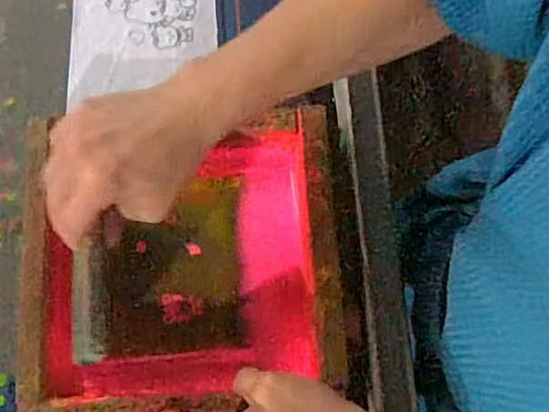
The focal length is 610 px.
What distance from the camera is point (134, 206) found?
40.0 centimetres

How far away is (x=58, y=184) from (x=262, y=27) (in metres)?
0.174

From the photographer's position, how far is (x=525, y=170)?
467 millimetres

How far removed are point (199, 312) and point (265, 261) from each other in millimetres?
71

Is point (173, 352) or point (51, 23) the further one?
point (51, 23)

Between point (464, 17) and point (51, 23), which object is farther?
point (51, 23)

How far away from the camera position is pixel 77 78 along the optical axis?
21.74 inches

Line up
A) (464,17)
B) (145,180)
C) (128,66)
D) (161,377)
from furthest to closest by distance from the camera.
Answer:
1. (128,66)
2. (161,377)
3. (464,17)
4. (145,180)

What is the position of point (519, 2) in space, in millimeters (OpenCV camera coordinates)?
(165, -137, 429)

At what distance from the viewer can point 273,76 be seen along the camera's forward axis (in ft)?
1.340

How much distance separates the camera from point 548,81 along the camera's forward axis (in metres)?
0.446

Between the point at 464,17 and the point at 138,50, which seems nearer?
the point at 464,17

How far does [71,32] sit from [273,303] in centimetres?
31.7

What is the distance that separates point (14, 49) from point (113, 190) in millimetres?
261

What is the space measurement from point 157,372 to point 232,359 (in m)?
0.062

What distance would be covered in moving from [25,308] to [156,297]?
0.106 meters

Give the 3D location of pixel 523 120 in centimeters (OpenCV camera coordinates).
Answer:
(18.1, -6.2, 46.0)

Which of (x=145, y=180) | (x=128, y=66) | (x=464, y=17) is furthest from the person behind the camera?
(x=128, y=66)

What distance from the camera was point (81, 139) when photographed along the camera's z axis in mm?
391

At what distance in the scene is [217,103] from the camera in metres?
0.401

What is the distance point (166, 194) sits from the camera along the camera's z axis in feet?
1.308

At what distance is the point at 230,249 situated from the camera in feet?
1.731

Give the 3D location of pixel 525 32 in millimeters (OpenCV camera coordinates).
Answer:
(173, -120, 438)
